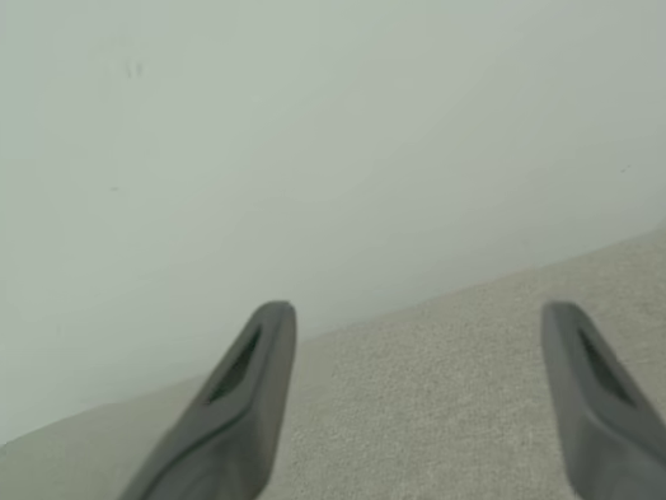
Which one is closer to the lens, pixel [614, 5] or pixel [439, 433], in this image?
Going with pixel [439, 433].
Which one is closer to the lens, pixel [257, 472] or pixel [659, 321], in this image?
Going with pixel [257, 472].
Which one is closer to the lens, pixel [392, 283] or pixel [594, 148], in this image?
Going with pixel [594, 148].
What is the Euclidean distance between pixel [659, 321] and pixel [78, 154]?
I get 59.3 cm.
From this vantage point, how far off is pixel [78, 154]?
I'd estimate 68.6 cm.
I'm wondering how far pixel [594, 148] is from pixel [439, 433].
Approximately 34.4 cm.
